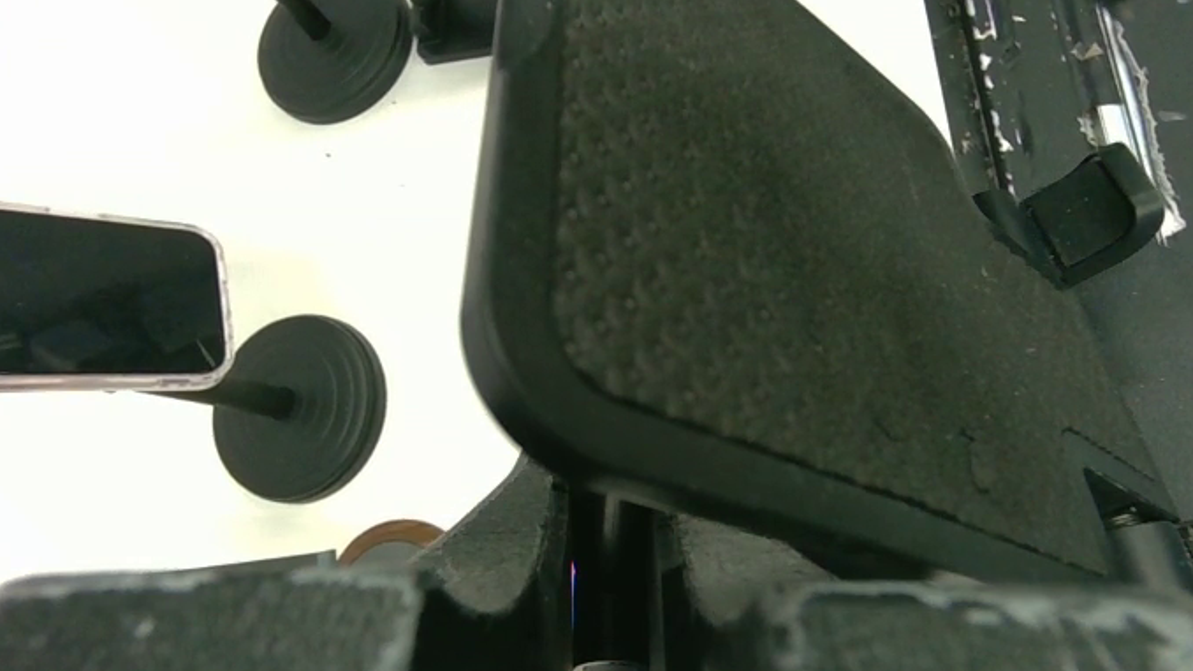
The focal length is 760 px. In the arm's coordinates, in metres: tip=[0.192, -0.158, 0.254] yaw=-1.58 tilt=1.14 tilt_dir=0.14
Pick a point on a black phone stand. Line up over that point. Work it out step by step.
Black phone stand: at (296, 400)
Going straight down, the gripper lands at: (771, 483)
Error right in the image ≈ -0.267 m
Error up in the image ≈ 0.051 m
Image right, in the arm's axes = (cos(yaw), sin(yaw)) = (cos(-1.58), sin(-1.58)) = (-0.009, -1.000)
Image up, in the arm's axes = (-sin(yaw), cos(yaw)) = (1.000, -0.009)
Move = error right × image right + error up × image up = -0.267 × (-0.009, -1.000) + 0.051 × (1.000, -0.009) = (0.053, 0.267) m
Target = tip + move = (0.192, -0.158) + (0.053, 0.267) = (0.245, 0.109) m
Length of the move = √(0.053² + 0.267²) = 0.272 m
Lined up before moving (within 0.02 m)? 0.272 ≥ 0.02, so no
